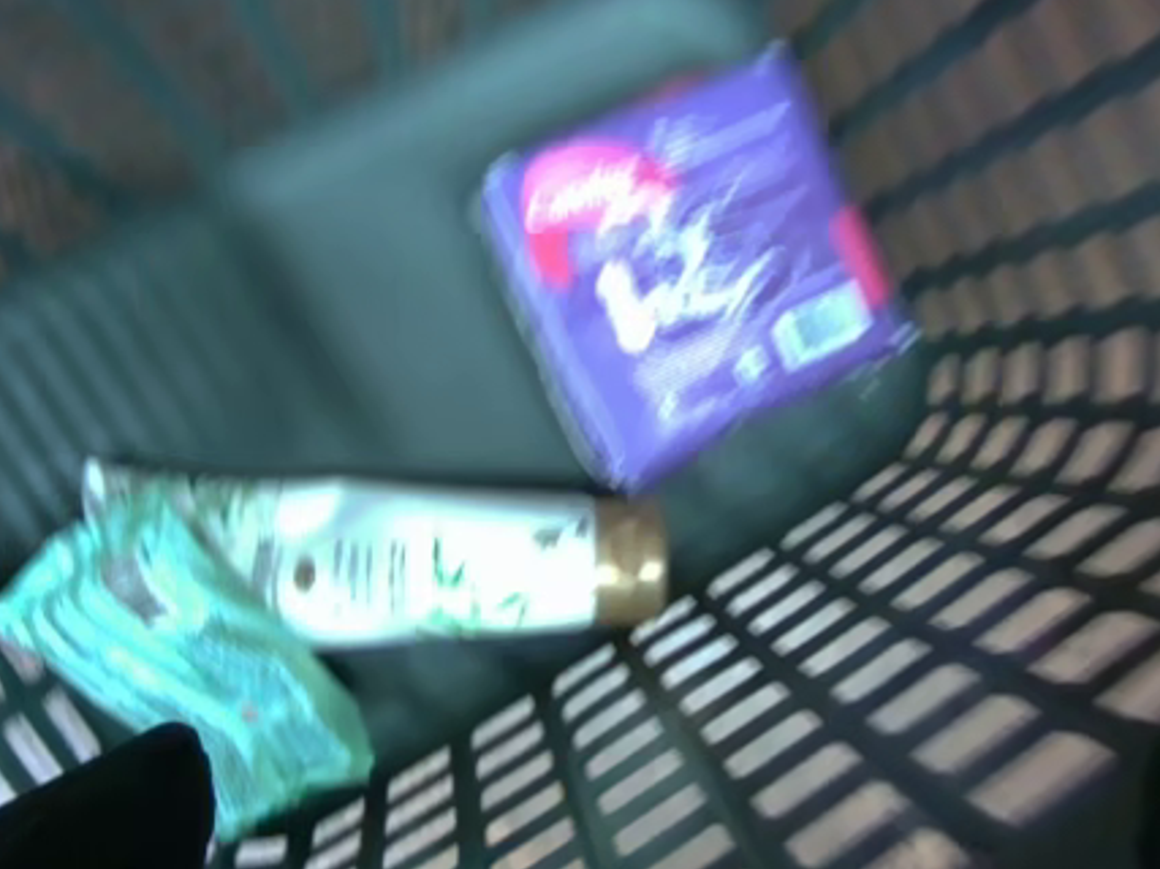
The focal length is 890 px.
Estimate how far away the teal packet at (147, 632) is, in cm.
30.8
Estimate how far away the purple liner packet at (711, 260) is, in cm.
32.3
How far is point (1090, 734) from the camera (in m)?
0.181
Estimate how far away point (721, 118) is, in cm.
30.8
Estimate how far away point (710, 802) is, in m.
0.222
